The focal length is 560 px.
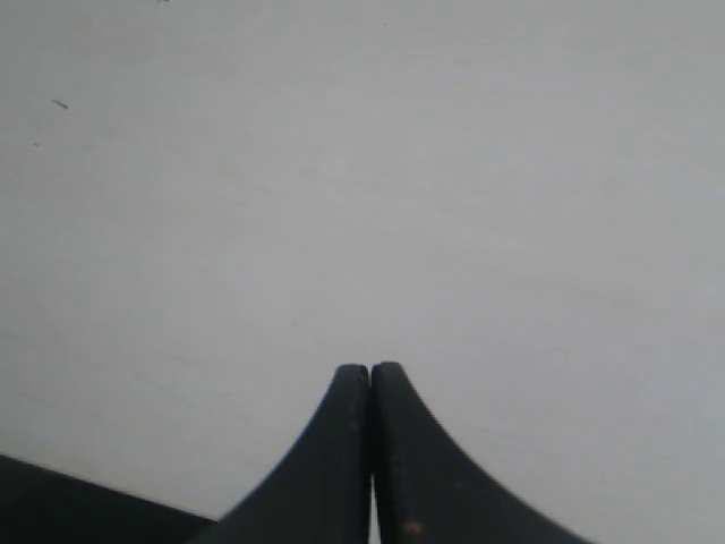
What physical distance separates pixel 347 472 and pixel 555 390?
0.891 feet

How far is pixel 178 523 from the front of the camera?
31.0cm

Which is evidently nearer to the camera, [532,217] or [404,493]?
[404,493]

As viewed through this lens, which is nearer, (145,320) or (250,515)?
(250,515)

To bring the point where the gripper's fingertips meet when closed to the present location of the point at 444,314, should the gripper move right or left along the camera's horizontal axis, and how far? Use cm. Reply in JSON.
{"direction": "right", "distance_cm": 4.9}

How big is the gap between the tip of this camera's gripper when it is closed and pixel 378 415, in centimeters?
2.5

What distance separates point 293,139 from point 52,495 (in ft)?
0.835

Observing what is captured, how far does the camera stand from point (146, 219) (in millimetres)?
362

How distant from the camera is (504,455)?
310mm

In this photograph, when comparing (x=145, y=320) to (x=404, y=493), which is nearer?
(x=404, y=493)

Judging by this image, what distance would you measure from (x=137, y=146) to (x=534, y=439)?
12.13 inches

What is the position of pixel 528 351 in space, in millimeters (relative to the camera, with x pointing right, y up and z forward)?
(98, -60, 326)

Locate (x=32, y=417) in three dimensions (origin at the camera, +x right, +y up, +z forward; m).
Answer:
(-0.192, -0.099, 0.330)

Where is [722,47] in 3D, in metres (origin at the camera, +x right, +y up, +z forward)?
(0.241, 0.135, 0.375)

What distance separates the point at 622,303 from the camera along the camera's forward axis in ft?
1.087

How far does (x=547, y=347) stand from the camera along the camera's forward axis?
32.6 cm

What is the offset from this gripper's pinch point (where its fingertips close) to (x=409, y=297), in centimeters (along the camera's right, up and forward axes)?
(2.8, 0.4, 21.8)

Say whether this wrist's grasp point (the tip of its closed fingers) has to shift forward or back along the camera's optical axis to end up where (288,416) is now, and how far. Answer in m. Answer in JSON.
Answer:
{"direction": "forward", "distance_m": 0.203}

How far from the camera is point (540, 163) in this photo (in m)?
0.359

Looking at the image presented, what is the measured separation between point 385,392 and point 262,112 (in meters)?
0.311

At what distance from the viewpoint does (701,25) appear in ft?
1.249

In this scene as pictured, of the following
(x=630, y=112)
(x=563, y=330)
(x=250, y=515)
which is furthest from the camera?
(x=630, y=112)

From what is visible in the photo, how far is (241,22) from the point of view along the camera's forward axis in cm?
40.1

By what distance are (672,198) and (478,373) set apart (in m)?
0.163

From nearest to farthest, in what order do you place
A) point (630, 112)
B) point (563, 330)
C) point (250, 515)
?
point (250, 515) < point (563, 330) < point (630, 112)

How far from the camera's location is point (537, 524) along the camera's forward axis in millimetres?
63
